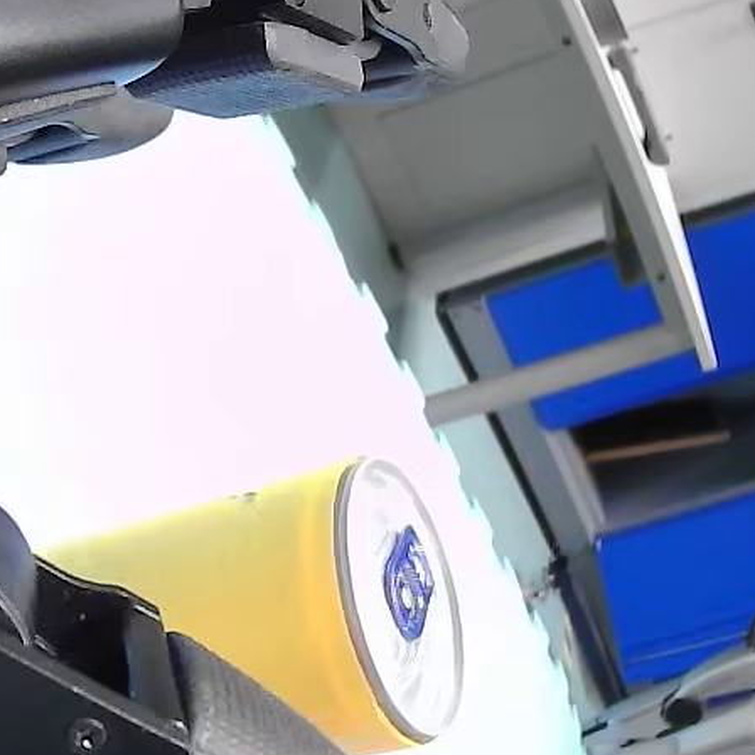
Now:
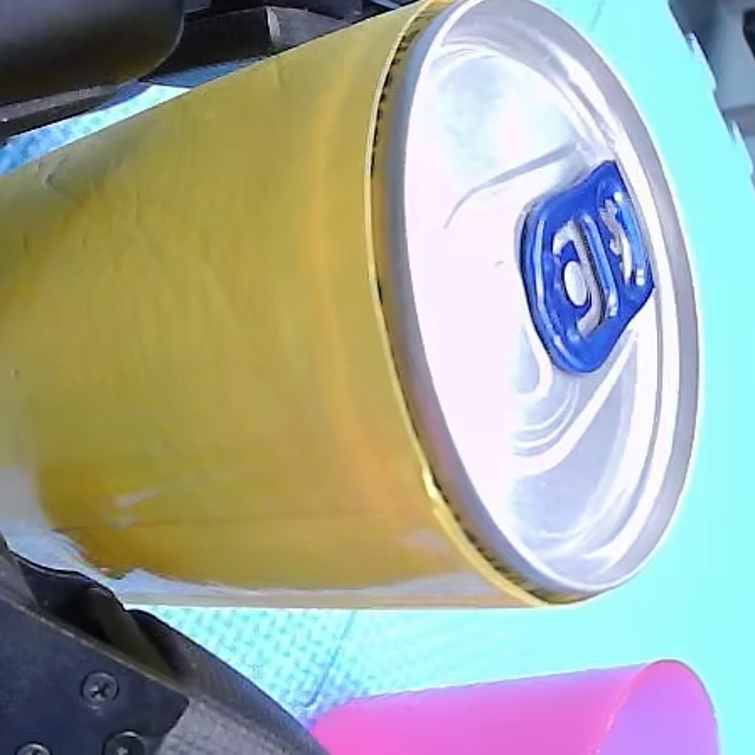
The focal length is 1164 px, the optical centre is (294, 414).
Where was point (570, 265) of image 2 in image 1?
[403, 589]
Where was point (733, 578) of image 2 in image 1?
out of view
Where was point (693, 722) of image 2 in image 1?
out of view
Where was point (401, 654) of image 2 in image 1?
out of view
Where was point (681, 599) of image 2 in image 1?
out of view
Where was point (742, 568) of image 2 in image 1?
out of view
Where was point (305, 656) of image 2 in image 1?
out of view
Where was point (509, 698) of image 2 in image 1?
out of view
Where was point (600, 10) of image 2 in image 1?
[333, 354]
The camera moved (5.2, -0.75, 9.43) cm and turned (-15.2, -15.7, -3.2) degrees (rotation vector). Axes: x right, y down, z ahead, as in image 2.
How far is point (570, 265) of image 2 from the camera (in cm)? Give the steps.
Same point in image 1: (403, 589)
Lens distortion: too large to triangulate
Estimated depth ≈ 11.0 cm
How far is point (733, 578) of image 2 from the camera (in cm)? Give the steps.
Same point in image 1: out of view, so can't triangulate
Estimated depth ≈ 49.5 cm
